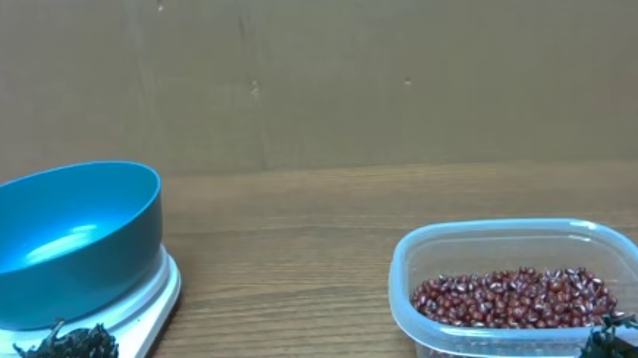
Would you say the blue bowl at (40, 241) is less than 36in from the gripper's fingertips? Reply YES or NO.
YES
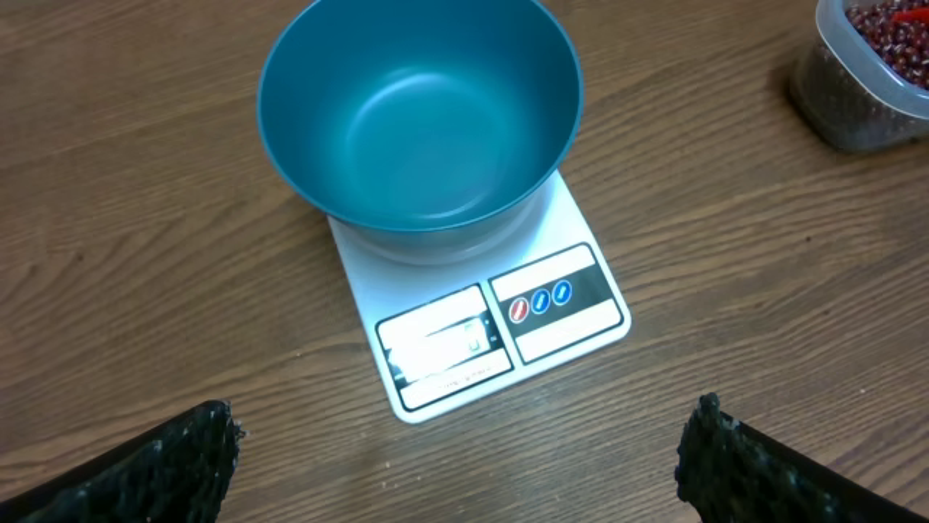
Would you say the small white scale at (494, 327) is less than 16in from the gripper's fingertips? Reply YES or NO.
YES
